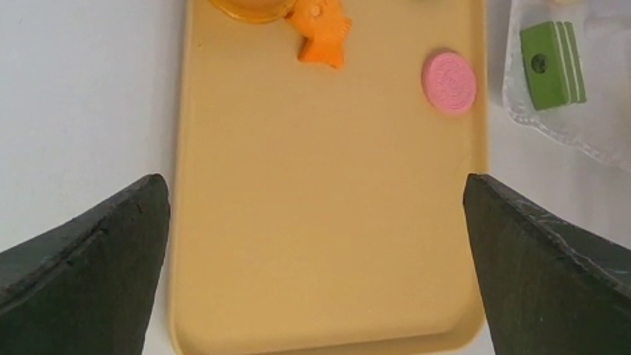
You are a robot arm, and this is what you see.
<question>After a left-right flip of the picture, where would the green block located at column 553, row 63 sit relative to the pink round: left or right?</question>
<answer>left</answer>
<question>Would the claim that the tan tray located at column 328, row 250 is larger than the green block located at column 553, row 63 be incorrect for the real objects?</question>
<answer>no</answer>
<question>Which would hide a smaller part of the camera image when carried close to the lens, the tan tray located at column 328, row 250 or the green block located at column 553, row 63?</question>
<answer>the green block</answer>
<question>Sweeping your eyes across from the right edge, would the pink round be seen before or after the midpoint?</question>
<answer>before</answer>
